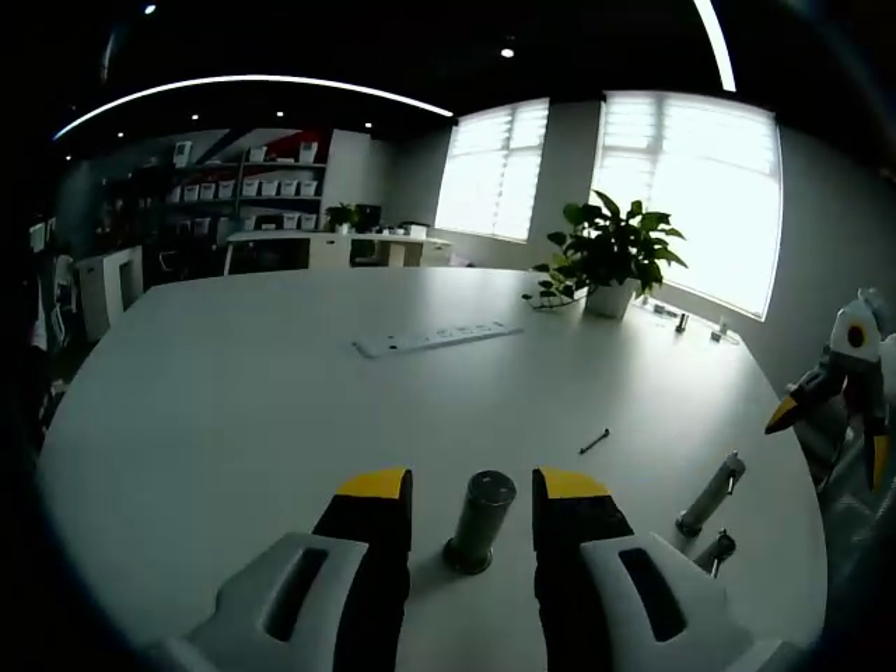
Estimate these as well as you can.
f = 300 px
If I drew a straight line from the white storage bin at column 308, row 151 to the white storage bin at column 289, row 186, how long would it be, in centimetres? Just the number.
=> 69.2
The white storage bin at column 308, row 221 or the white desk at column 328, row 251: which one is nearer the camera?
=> white desk
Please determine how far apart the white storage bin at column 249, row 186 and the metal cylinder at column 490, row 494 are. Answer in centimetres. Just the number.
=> 536.1
